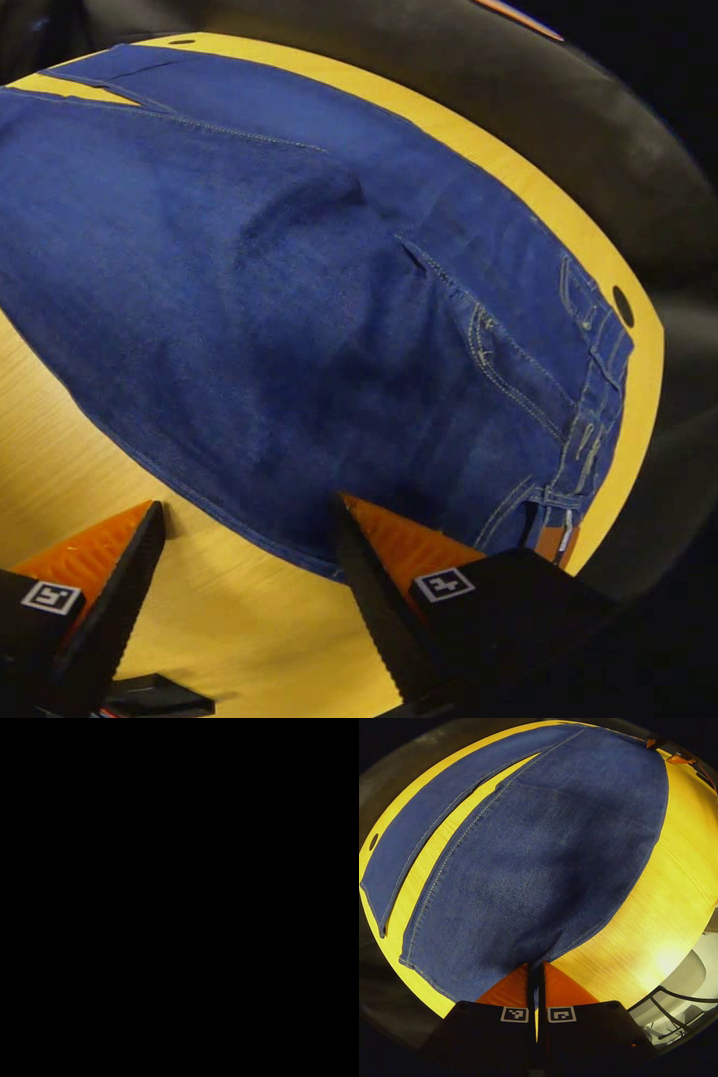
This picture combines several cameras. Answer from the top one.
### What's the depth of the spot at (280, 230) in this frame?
The distance from the camera to the spot at (280, 230) is 6.3 inches.

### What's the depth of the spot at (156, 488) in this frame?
The distance from the camera to the spot at (156, 488) is 4.9 inches.

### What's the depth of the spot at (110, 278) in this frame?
The distance from the camera to the spot at (110, 278) is 5.3 inches.

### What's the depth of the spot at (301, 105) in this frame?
The distance from the camera to the spot at (301, 105) is 8.8 inches.

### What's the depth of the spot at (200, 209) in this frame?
The distance from the camera to the spot at (200, 209) is 6.0 inches.

